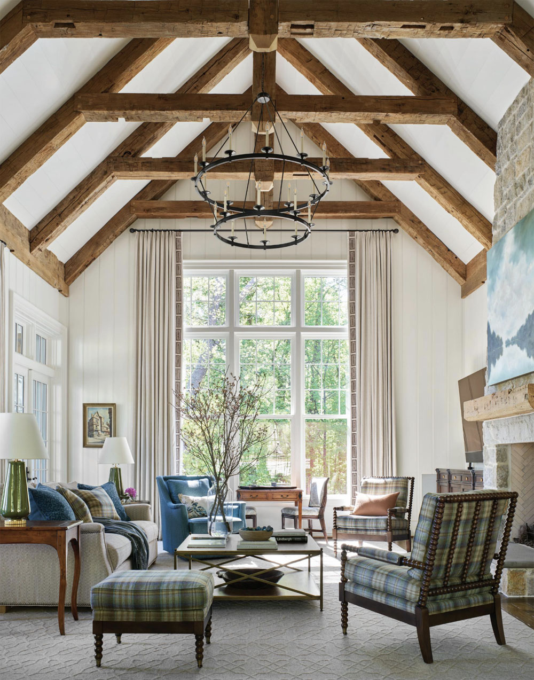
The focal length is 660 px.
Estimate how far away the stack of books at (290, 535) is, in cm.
503.9
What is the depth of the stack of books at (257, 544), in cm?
459.4
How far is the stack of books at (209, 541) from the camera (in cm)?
475.0
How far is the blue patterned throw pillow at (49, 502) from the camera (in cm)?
462.5
